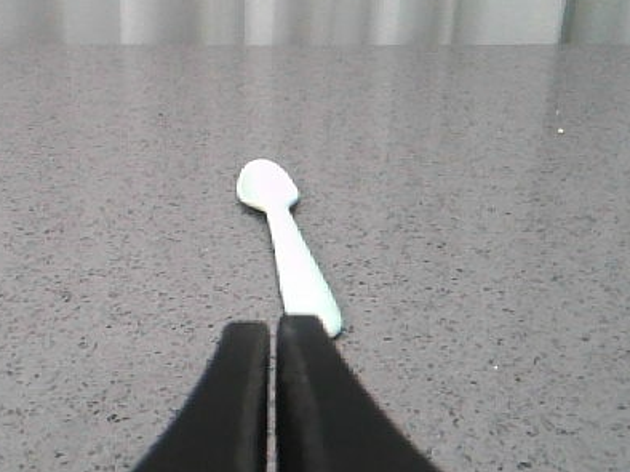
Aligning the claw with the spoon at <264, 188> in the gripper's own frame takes 0.3 cm to the right and 9.4 cm down.
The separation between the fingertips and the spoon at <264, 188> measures 31.0 cm.
